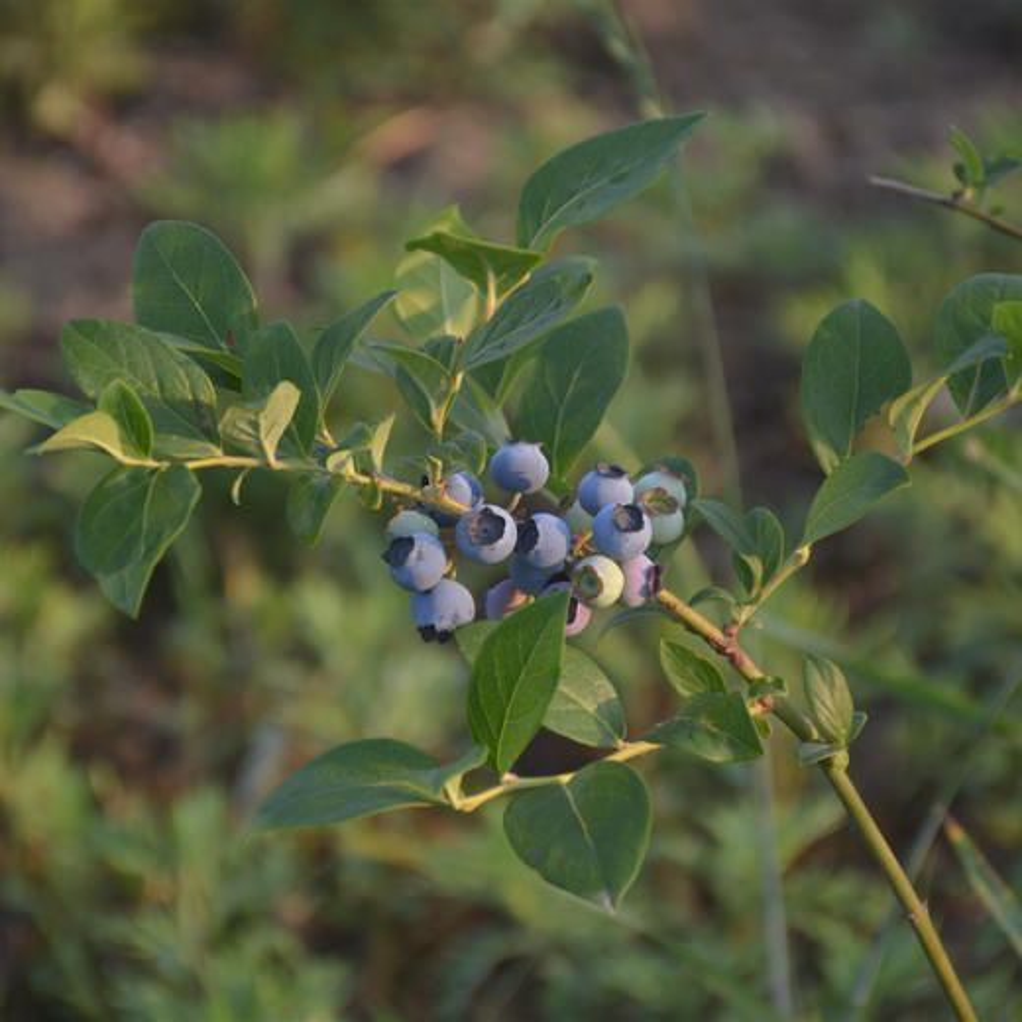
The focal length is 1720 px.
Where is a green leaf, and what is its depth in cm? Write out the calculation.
Position in the image: (354, 785)
Edge pixels: (256, 812), (462, 763)
Size in the image = √((462 − 256)² + (812 − 763)²) = 212 px
Real size ≈ 4.4 cm
Distance = focal length × real size ÷ size in the image = 1720 × 4.4 ÷ 212 = 35.7 cm
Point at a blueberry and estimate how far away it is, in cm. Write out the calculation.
Position in the image: (622, 531)
Edge pixels: (594, 529), (651, 533)
Size in the image = √((651 − 594)² + (533 − 529)²) = 57 px
Real size ≈ 1.2 cm
Distance = focal length × real size ÷ size in the image = 1720 × 1.2 ÷ 57 = 36.2 cm
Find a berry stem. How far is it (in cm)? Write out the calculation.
Position in the image: (551, 779)
Edge pixels: (453, 804), (661, 745)
Size in the image = √((661 − 453)² + (804 − 745)²) = 216 px
Real size ≈ 4.7 cm
Distance = focal length × real size ÷ size in the image = 1720 × 4.7 ÷ 216 = 37.4 cm
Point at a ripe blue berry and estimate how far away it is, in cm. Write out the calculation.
Position in the image: (443, 610)
Edge pixels: (417, 625), (468, 592)
Size in the image = √((468 − 417)² + (625 − 592)²) = 61 px
Real size ≈ 1.3 cm
Distance = focal length × real size ÷ size in the image = 1720 × 1.3 ÷ 61 = 36.7 cm
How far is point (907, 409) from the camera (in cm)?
39.1
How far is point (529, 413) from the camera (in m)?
0.410
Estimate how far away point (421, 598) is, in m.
0.375
